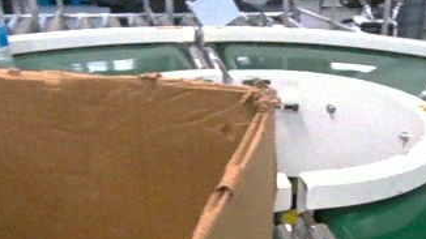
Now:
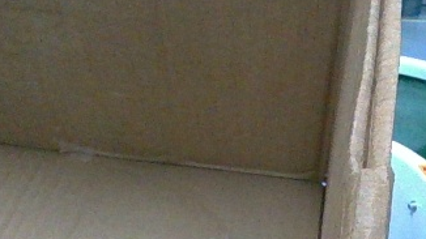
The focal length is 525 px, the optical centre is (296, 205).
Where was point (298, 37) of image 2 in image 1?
out of view
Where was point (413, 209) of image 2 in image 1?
[406, 140]
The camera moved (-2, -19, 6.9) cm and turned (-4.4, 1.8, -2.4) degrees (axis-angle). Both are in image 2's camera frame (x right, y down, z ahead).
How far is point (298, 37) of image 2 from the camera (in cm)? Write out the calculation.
In image 1: out of view, so can't triangulate
Depth ~ 24.8 cm
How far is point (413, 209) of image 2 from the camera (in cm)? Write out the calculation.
In image 1: (406, 140)
Lens distortion: small
Corrected for the turn = (406, 140) rotated by (4.4, -1.8, 2.4) degrees = (394, 104)
Disparity in y = 104 - 209 = -105 px
Pixels from centre = 104 - 205 = -101 px
Depth = (focal length * move down - pixels from centre * move ahead) / disparity = (525 * (-19) - (-101) * 6.9) / (-105) = (-9975 - (-696.9)) / (-105) = -9278.1 / (-105) = 88.4 cm
